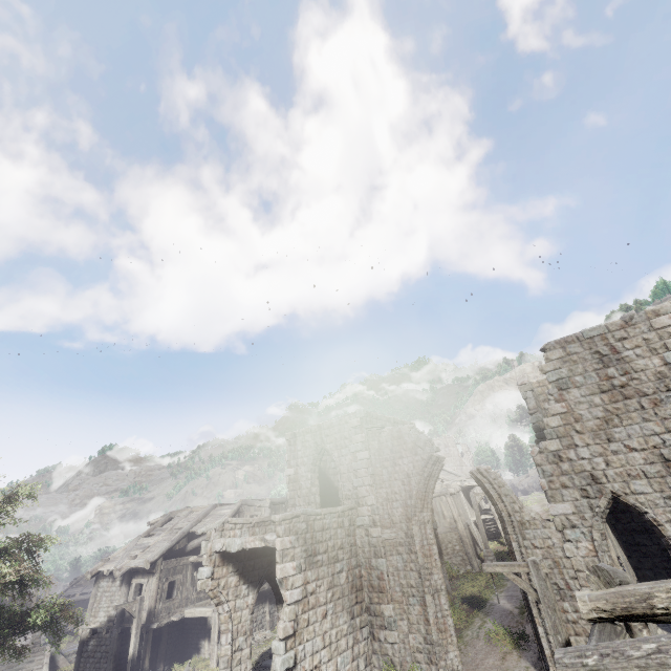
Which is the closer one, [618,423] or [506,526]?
[618,423]

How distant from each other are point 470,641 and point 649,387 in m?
12.7

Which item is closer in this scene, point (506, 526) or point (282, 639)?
point (282, 639)

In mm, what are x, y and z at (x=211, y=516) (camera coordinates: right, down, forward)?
(-8859, 12895, 23922)

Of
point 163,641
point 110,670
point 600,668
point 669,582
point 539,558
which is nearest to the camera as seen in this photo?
point 600,668

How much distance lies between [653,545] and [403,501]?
34.0 ft

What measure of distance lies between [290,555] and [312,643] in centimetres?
296

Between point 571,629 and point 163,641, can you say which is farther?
point 163,641

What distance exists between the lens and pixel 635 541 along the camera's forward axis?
47.2 feet

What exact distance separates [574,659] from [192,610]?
78.1ft

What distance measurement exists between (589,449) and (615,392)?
2240 millimetres

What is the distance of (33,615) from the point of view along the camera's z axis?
1153 cm

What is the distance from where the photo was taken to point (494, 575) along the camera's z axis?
21.2 metres

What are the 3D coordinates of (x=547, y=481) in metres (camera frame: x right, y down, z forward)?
(7.88, 5.43, 12.45)

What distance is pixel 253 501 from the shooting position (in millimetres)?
24328

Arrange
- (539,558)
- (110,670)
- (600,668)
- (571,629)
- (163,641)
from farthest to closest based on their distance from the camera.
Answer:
(163,641) > (110,670) > (571,629) > (539,558) > (600,668)

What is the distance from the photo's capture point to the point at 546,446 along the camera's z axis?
1275 cm

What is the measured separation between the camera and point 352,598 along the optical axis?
14.3 m

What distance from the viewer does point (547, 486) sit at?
487 inches

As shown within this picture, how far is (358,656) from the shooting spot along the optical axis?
13.4 meters

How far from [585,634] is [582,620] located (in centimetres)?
38

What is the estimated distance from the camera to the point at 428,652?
13.1 meters

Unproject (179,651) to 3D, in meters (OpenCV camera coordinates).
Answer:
(-10.16, 20.63, 21.89)
